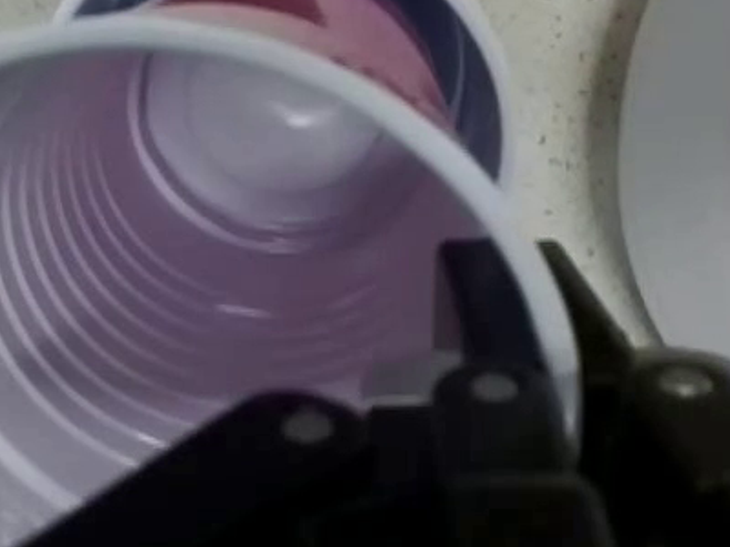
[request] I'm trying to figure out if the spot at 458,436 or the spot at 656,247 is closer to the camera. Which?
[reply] the spot at 458,436
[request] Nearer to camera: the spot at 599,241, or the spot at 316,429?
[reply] the spot at 316,429
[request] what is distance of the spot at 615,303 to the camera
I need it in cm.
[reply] about 40.4 cm
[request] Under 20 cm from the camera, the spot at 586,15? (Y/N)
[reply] N
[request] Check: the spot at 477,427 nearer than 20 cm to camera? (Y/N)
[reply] Y
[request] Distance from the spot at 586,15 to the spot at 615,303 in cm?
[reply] about 8.9 cm
